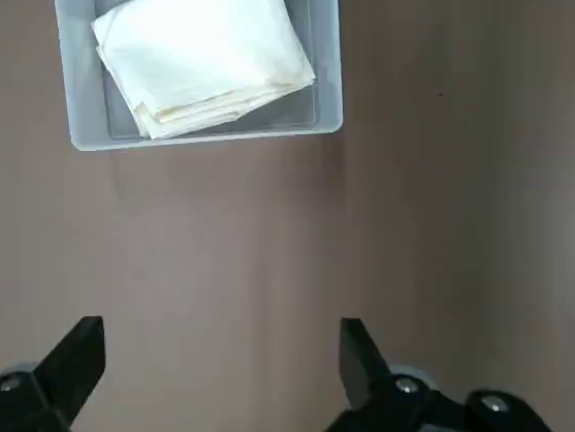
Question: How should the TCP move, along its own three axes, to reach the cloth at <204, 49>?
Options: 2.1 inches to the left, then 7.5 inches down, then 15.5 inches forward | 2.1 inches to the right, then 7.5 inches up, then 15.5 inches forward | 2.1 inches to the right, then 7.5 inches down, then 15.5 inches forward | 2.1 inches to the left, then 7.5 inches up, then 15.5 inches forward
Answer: 2.1 inches to the left, then 7.5 inches up, then 15.5 inches forward

